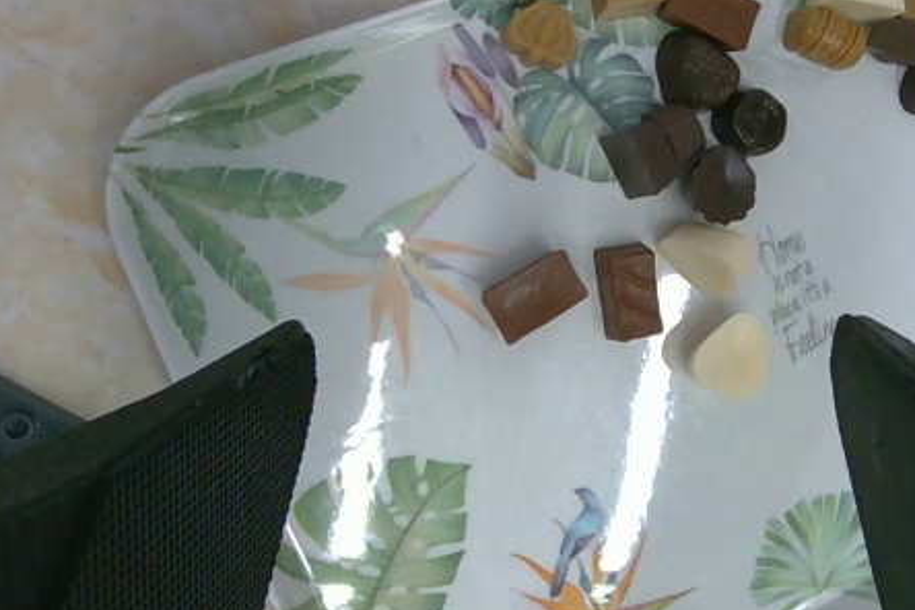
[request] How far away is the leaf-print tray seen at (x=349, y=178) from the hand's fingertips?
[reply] Approx. 19.5 cm
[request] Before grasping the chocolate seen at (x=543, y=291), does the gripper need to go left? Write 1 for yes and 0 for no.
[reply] 1
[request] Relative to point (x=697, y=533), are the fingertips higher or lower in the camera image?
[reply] Higher
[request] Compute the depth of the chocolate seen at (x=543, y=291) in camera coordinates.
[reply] Approx. 32.5 cm
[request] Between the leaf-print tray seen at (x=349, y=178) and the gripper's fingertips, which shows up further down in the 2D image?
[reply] The gripper's fingertips
